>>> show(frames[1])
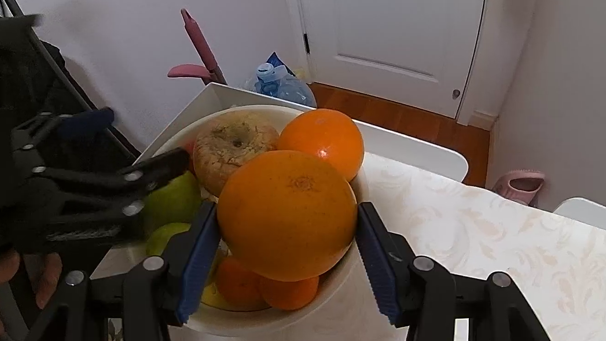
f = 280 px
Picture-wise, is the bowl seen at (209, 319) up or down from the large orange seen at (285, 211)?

down

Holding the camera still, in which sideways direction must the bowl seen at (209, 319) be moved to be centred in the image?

right

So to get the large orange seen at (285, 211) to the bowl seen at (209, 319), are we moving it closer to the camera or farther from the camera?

farther

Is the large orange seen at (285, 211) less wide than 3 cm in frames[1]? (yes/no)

No

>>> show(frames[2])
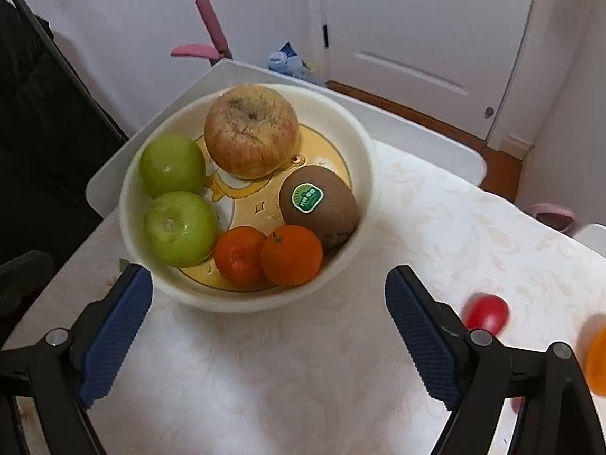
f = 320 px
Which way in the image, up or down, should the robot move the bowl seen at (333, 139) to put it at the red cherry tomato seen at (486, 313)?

down

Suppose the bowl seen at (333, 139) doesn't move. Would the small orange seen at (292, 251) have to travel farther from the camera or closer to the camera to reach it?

farther

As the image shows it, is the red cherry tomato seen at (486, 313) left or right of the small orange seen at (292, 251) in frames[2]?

right

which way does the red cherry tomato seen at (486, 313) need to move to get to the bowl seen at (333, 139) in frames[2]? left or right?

left

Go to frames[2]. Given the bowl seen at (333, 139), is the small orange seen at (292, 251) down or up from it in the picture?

down

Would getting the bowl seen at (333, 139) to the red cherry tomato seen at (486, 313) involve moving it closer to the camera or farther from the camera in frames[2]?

closer

